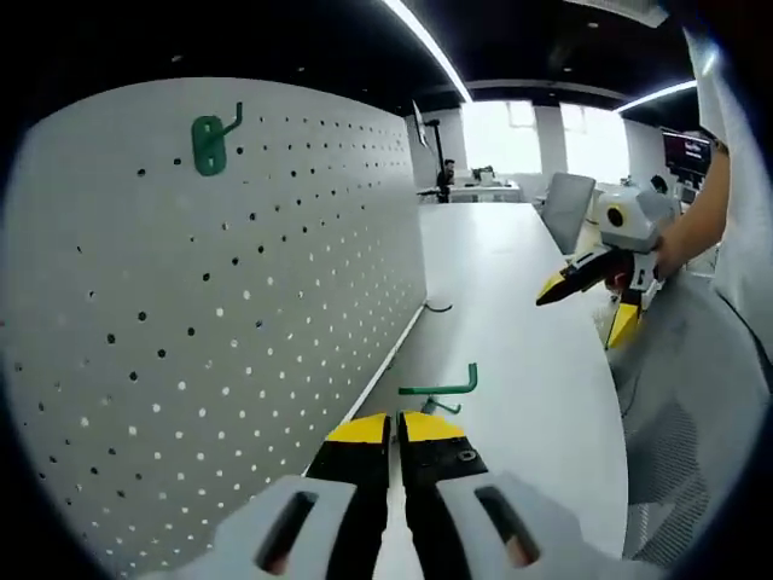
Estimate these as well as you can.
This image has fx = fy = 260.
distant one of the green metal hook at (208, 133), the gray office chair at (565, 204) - the gray office chair
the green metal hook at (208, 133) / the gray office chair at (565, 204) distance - 128.7 cm
